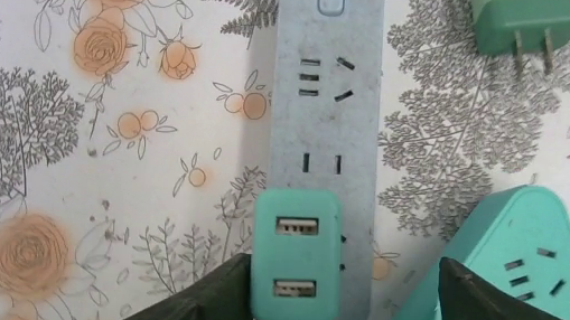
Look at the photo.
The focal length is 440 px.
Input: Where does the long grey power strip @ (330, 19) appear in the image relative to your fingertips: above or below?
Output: above
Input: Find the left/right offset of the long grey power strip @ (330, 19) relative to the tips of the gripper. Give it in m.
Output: 0.007 m to the left
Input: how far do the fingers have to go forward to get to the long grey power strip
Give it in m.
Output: approximately 0.095 m
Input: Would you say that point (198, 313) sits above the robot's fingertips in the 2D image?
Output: no
